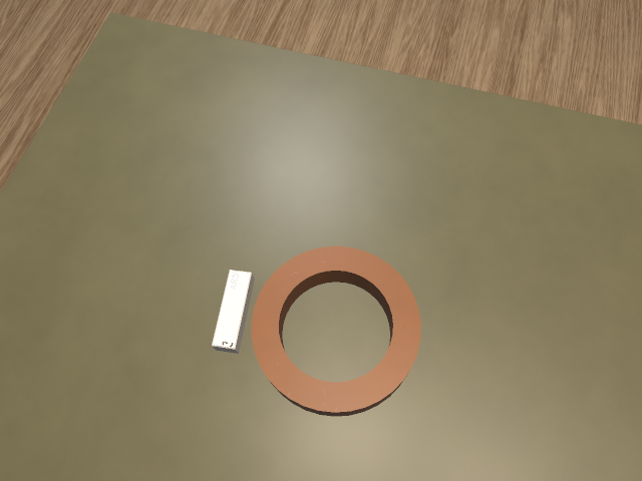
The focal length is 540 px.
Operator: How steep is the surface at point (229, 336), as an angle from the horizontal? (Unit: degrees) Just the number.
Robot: 0
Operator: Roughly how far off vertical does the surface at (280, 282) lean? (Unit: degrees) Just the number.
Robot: 90
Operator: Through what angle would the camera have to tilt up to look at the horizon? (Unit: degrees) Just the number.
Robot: 66
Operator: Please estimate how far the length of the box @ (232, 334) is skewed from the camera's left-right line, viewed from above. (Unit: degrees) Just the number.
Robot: 81
